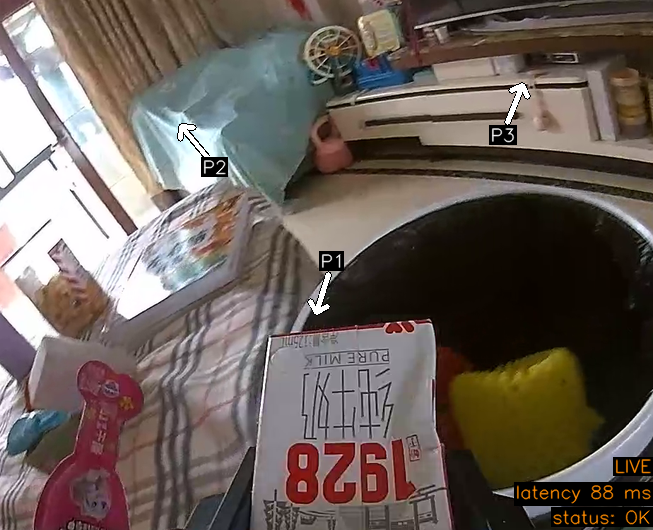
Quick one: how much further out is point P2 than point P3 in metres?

0.831 m

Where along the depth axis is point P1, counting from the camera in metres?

0.251 m

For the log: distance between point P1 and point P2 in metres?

1.965 m

